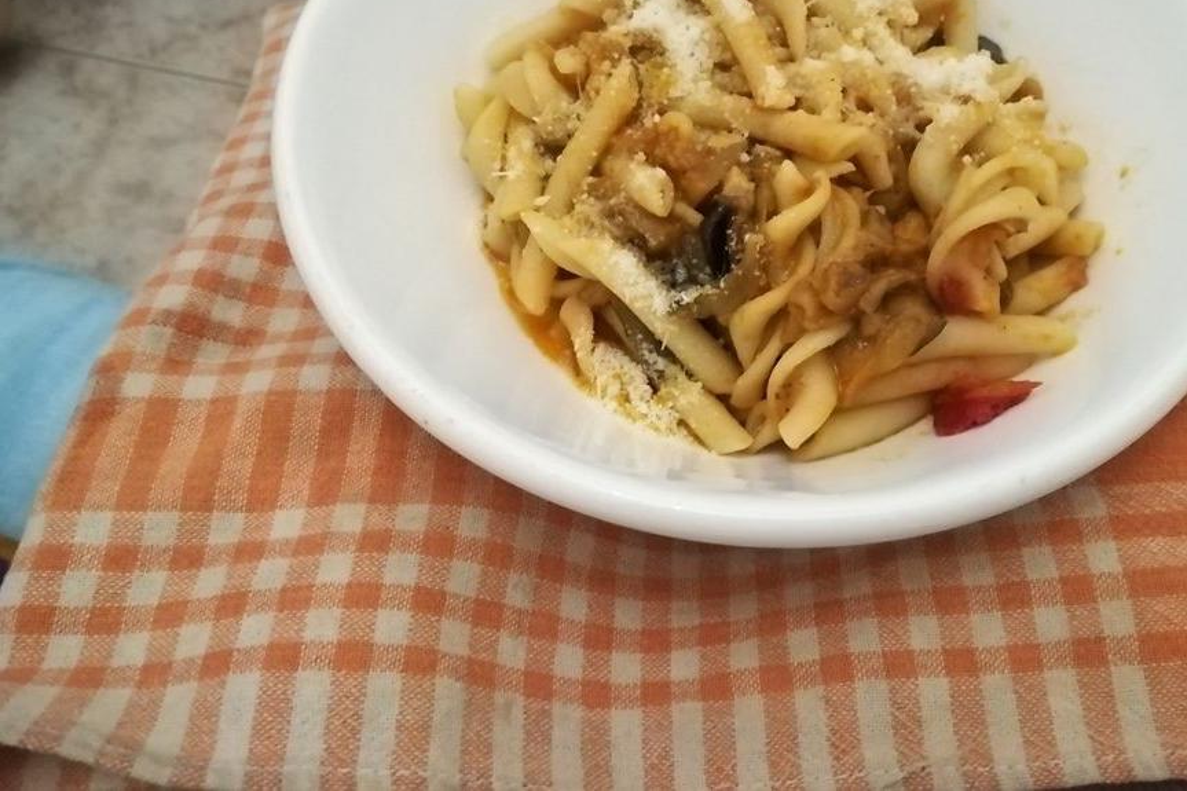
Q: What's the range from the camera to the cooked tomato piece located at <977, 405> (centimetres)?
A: 39.1
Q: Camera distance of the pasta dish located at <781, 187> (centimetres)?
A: 41.0
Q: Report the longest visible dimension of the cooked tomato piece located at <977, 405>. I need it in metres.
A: 0.024
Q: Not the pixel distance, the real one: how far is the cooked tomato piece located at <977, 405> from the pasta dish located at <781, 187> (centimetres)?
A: 6.6
